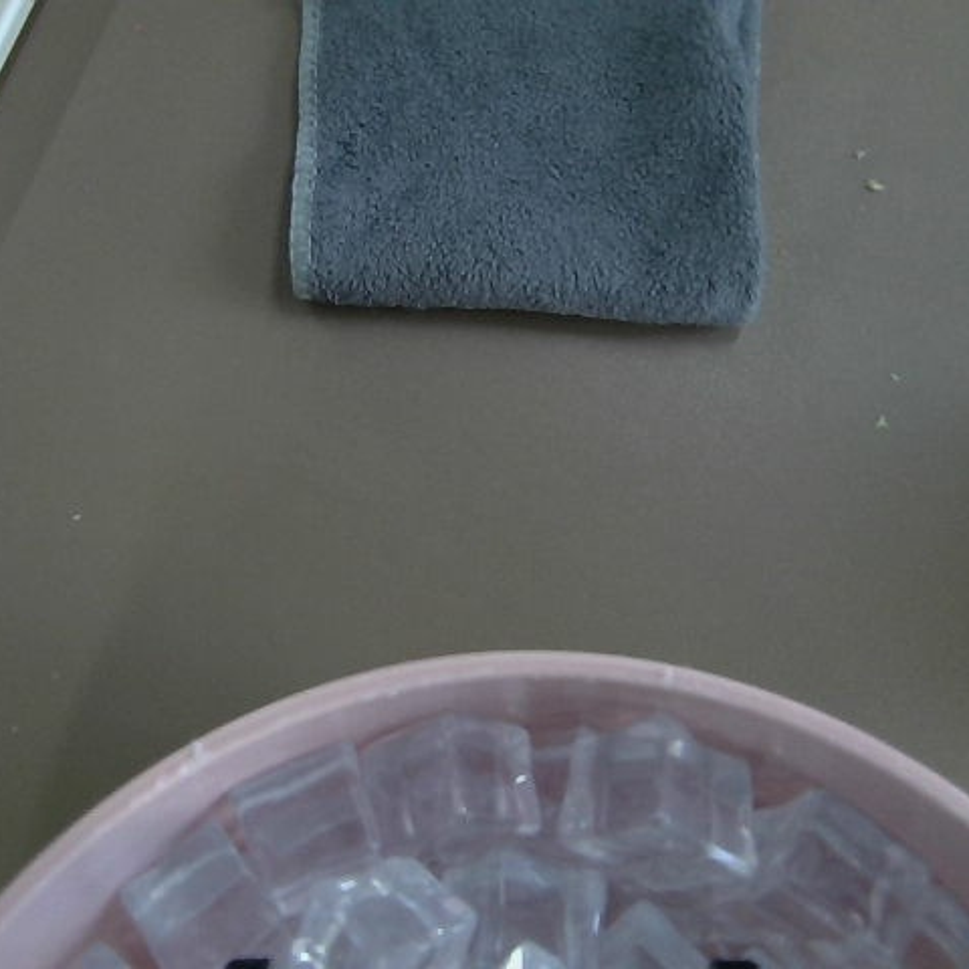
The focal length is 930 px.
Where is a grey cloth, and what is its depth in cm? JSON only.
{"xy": [548, 156], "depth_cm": 25.2}
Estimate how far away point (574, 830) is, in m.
0.158
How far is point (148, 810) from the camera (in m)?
0.134
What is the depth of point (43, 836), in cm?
22.4
